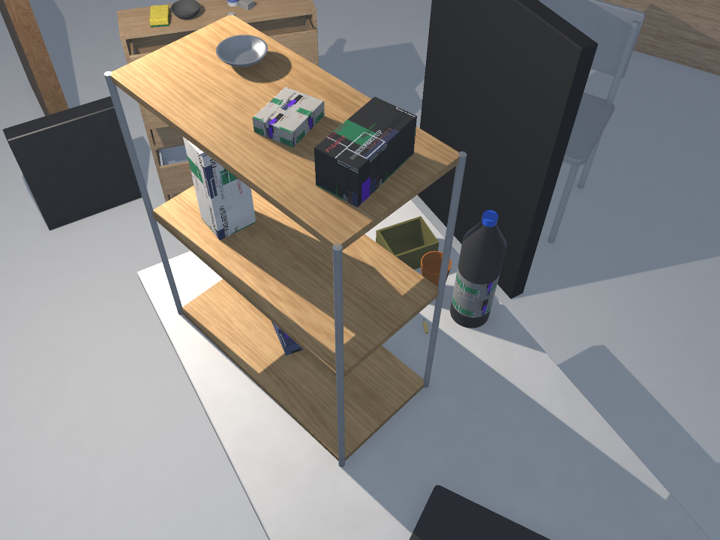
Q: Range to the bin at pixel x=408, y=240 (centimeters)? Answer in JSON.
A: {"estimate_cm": 175}
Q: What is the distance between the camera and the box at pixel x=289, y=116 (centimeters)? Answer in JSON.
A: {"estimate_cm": 102}
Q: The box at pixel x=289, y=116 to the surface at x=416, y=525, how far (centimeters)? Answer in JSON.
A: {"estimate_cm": 76}
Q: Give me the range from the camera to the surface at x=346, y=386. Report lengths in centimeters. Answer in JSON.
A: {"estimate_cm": 147}
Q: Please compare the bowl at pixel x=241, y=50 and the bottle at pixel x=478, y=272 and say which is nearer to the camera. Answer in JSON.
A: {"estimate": "bowl"}
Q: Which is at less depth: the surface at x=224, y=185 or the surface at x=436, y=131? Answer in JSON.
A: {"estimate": "surface at x=224, y=185"}
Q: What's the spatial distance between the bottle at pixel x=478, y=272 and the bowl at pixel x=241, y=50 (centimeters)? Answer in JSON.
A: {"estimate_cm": 63}
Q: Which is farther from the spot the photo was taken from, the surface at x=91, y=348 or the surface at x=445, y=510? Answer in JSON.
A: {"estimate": "surface at x=91, y=348"}
